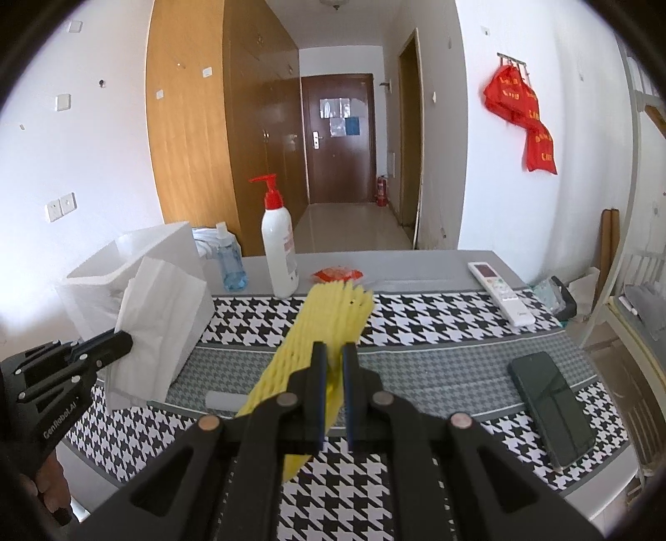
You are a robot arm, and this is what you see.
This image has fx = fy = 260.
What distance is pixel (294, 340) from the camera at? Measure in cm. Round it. 13cm
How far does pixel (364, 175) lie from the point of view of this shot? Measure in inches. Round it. 141in
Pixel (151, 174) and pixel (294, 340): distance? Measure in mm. 1757mm
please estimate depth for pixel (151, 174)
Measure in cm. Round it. 123cm
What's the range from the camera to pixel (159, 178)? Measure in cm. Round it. 127cm
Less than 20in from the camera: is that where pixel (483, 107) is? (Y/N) N
